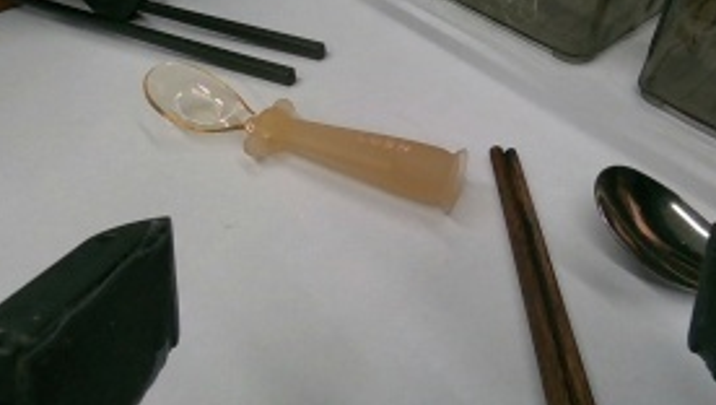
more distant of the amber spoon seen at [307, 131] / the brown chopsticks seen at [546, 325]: the amber spoon
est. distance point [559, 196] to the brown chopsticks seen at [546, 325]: 2 inches
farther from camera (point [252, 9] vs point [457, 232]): point [252, 9]
